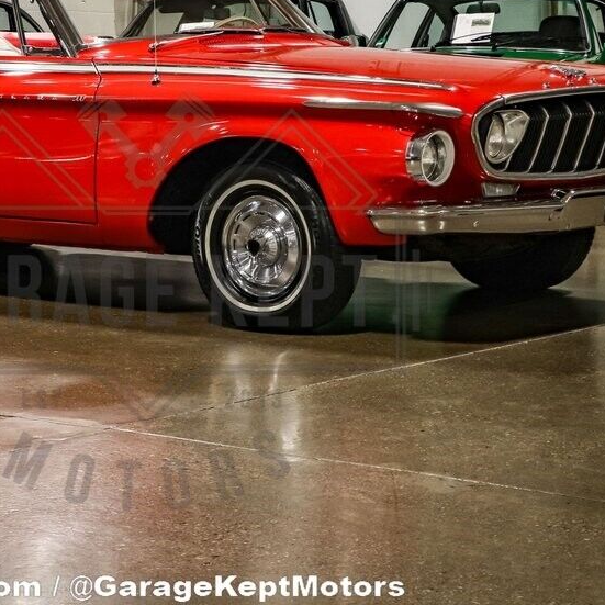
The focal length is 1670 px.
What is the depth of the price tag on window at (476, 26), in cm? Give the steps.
Edges: (452, 28), (493, 28)
Actual span ≈ 26.4 cm
Span in pixels = 493 - 452 = 41 px
Distance = focal length · actual span / span in pixels = 1670 · 26.4 / 41 = 1075.3 cm
